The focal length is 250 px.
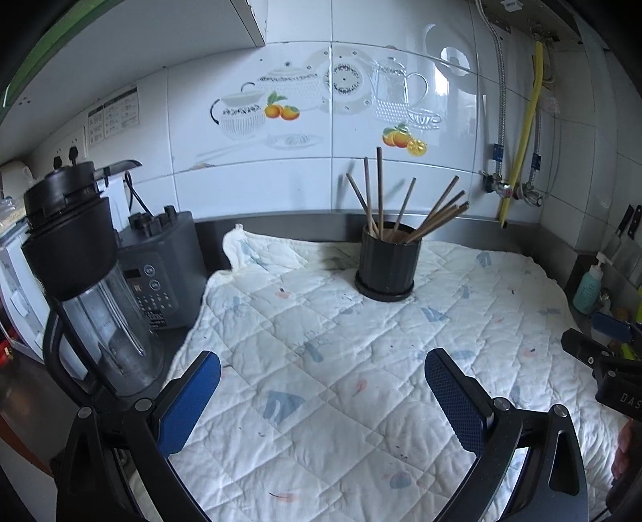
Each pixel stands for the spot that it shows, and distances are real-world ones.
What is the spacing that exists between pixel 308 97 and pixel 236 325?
1.389 ft

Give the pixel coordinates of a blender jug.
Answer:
(80, 273)

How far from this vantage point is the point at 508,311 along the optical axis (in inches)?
15.11

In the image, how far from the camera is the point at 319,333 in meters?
0.36

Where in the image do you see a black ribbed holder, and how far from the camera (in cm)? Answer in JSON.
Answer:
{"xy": [386, 265], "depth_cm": 39.5}

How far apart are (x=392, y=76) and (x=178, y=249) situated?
0.50 metres

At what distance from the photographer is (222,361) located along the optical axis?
0.31 m

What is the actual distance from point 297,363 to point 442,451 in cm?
21.3

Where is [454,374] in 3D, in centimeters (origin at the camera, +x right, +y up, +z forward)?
(5.3, -3.8, 8.3)

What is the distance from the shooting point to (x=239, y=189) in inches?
18.02

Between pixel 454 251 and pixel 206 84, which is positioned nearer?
pixel 206 84

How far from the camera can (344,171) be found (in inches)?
17.97

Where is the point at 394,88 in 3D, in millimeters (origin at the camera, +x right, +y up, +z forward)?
(143, 374, 362)

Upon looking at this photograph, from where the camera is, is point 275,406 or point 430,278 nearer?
point 275,406

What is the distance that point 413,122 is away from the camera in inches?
15.85

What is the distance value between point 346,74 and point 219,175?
0.32 m

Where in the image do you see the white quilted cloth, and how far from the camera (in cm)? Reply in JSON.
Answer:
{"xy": [321, 382], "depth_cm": 28.7}

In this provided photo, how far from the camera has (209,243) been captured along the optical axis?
1.539 ft

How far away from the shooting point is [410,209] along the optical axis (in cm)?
50.7

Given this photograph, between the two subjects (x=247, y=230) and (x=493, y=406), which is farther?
(x=247, y=230)
